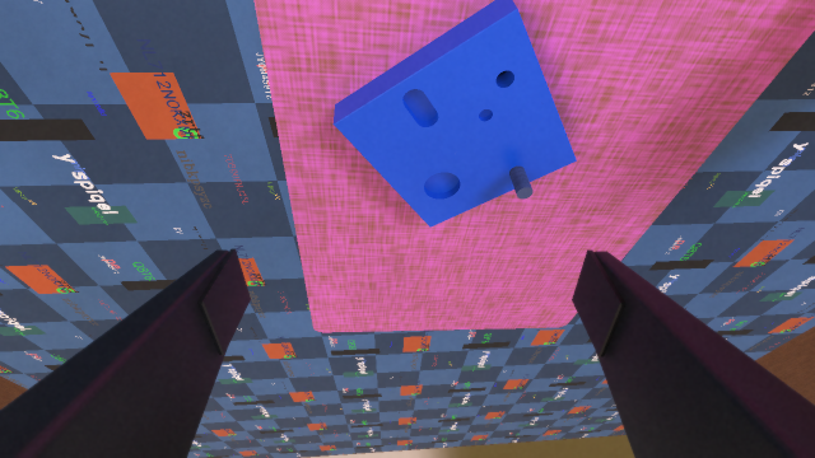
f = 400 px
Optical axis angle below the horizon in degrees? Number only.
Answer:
41
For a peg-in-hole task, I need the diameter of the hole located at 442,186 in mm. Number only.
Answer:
22
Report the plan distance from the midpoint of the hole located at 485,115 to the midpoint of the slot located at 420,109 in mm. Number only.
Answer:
34
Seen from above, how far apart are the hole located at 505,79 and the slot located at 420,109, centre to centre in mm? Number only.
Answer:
42
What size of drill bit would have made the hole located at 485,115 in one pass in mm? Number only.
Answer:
7
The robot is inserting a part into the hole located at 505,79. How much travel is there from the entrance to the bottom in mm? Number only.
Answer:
12
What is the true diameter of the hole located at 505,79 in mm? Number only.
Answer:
9
